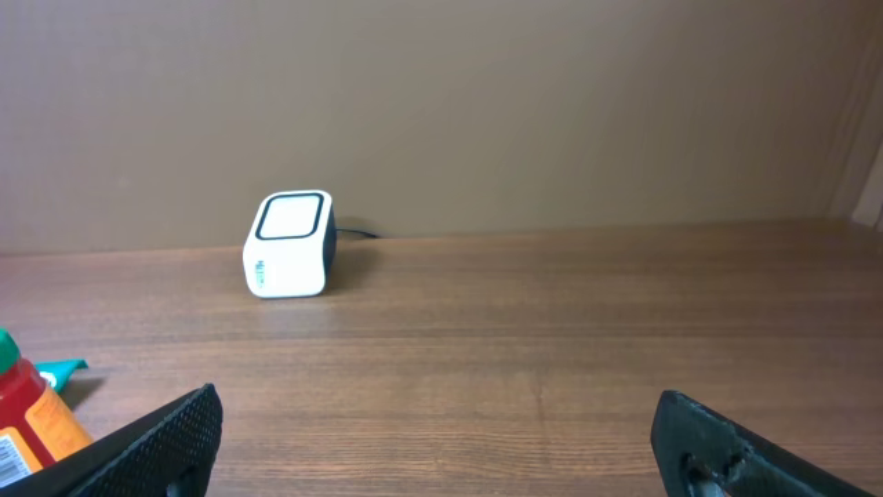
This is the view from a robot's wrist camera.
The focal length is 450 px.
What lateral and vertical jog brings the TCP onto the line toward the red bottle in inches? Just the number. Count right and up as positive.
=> (-6.9, -3.5)
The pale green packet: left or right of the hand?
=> left
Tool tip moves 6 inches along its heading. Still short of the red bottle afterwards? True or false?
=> false
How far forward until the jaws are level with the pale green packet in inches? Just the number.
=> 8.8
